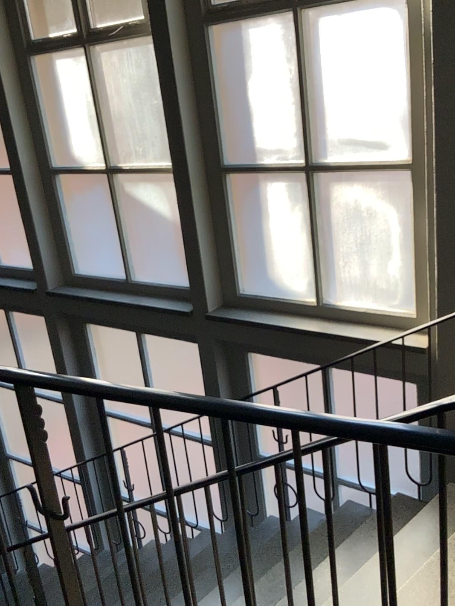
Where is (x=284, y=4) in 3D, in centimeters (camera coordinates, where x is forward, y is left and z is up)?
(362, -30, 156)

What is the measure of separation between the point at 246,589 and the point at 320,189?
283 centimetres

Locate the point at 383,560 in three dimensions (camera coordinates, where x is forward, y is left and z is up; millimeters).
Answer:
(1117, -258, -425)

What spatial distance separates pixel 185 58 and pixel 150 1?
386mm

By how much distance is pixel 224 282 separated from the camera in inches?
175

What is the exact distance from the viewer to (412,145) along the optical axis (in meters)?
3.41

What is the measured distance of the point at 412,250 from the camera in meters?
3.62

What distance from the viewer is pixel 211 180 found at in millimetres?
4251

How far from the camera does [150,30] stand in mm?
4133

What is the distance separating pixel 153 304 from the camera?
481 cm

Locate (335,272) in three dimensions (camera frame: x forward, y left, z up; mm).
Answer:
(3976, -630, 175)

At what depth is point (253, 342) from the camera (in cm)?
435

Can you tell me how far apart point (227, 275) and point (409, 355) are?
1332mm

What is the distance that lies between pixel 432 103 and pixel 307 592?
2.26 metres

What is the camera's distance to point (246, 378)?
463 cm

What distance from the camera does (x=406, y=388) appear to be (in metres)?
3.80

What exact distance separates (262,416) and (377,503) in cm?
27
